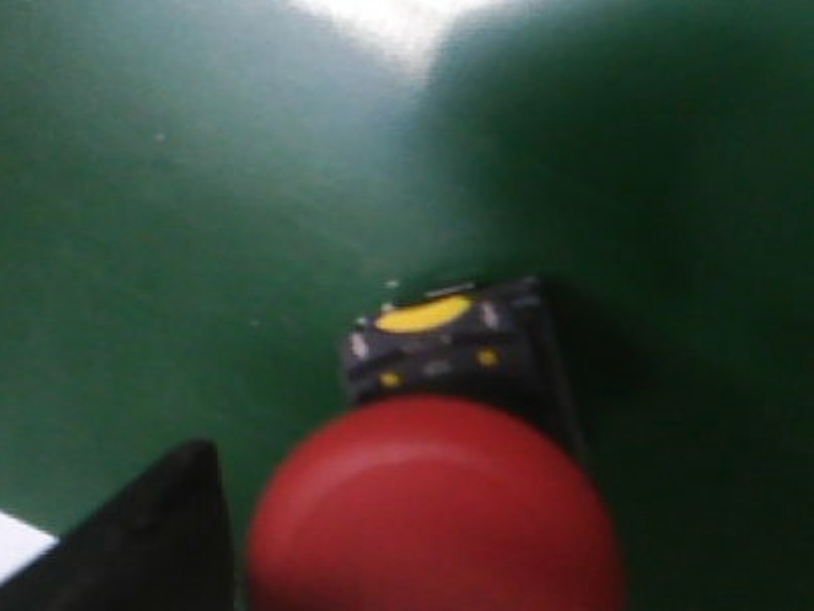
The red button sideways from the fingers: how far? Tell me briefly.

Looks like 1.1cm left.

